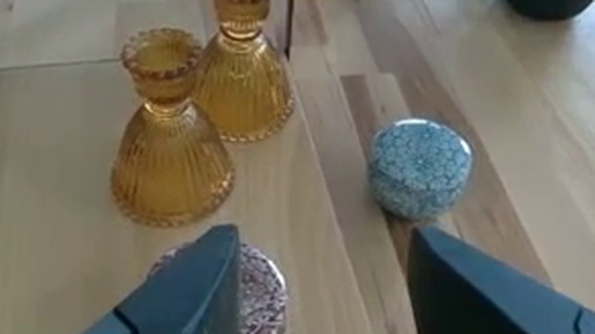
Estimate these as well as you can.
Operator: Is point 102,168 more remote from the camera than point 514,45? Return a boolean.
Robot: False
Operator: Is point 92,31 more remote from the camera than point 182,332? Return a boolean.
Robot: True
Operator: Is point 221,64 more remote from the camera than point 459,106? Return a boolean.
Robot: False
